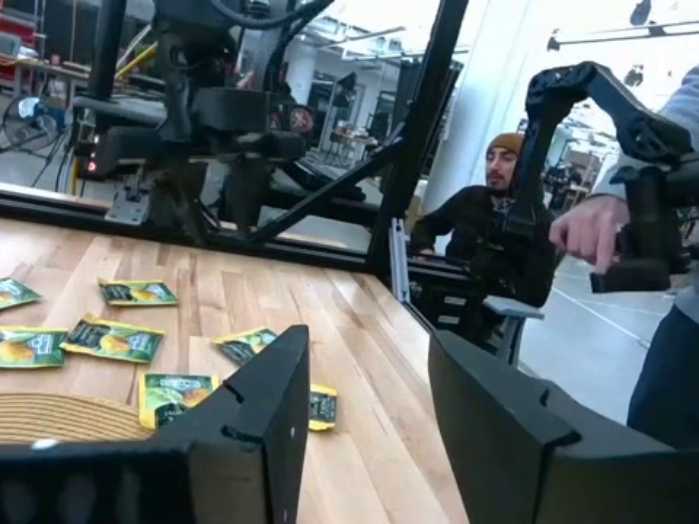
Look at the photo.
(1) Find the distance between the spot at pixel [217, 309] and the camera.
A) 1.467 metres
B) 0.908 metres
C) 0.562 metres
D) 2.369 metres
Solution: C
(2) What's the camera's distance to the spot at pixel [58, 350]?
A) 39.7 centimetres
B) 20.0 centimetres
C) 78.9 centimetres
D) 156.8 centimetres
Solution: A
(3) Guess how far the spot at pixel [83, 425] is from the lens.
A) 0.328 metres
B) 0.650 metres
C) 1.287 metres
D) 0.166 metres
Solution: A
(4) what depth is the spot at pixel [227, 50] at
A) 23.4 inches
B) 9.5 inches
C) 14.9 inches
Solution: C
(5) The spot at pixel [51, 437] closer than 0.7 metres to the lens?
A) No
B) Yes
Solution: B
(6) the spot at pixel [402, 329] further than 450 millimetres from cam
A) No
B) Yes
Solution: B
